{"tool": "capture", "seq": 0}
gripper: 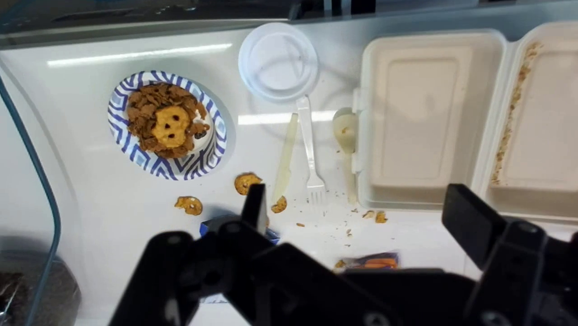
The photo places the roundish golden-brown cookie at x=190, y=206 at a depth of 52.1 centimetres.
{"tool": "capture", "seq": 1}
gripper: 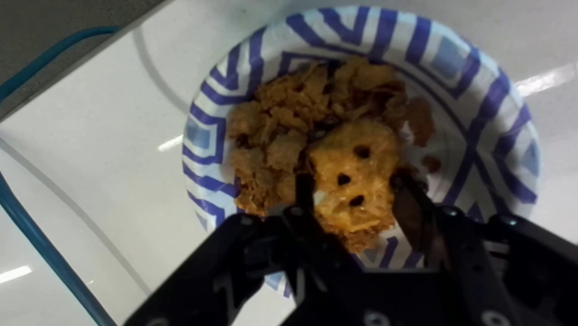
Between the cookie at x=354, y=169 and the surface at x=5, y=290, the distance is 38.7 centimetres.
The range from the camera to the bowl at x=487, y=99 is 11.3 centimetres.
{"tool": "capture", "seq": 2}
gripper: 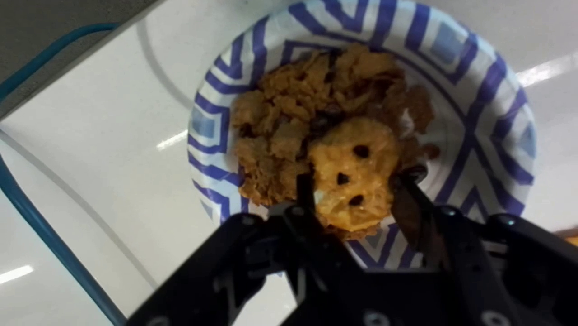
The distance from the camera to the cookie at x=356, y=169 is 15.6 centimetres.
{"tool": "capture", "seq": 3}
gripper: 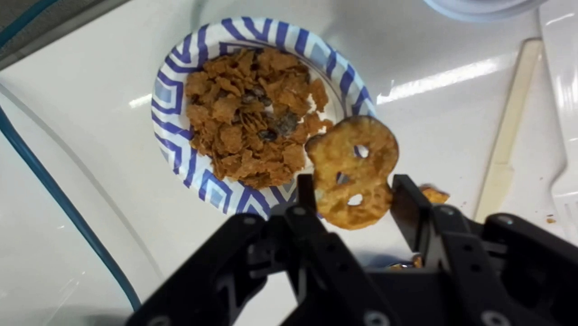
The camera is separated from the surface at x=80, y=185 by 33.1 centimetres.
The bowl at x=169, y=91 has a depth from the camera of 21.0 centimetres.
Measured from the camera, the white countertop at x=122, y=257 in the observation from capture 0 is 60.5 centimetres away.
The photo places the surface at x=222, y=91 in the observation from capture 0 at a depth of 42.4 centimetres.
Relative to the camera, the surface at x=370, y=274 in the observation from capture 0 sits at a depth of 9.7 centimetres.
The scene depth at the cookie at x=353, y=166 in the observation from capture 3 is 15.8 centimetres.
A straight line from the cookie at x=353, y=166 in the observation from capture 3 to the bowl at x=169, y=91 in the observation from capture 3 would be 12.9 centimetres long.
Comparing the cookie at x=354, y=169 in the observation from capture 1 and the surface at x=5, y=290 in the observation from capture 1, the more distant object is the surface at x=5, y=290 in the observation from capture 1.
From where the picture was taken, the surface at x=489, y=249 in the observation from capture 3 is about 11.5 centimetres away.
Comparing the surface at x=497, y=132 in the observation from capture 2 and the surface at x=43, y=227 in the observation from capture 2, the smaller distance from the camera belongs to the surface at x=497, y=132 in the observation from capture 2.
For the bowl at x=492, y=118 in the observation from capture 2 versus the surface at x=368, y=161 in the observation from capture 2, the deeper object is the surface at x=368, y=161 in the observation from capture 2.
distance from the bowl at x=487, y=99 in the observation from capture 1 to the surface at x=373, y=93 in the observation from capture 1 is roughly 4.6 centimetres
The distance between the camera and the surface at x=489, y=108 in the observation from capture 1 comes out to 11.5 centimetres.
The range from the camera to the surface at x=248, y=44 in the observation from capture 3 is 19.4 centimetres.
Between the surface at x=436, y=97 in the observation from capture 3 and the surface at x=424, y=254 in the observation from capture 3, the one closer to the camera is the surface at x=424, y=254 in the observation from capture 3.
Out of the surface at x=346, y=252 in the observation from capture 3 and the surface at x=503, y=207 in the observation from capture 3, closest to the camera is the surface at x=346, y=252 in the observation from capture 3.
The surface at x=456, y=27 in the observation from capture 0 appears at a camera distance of 36.0 centimetres.
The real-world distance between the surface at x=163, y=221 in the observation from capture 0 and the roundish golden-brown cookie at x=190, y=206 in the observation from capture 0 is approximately 6.6 centimetres.
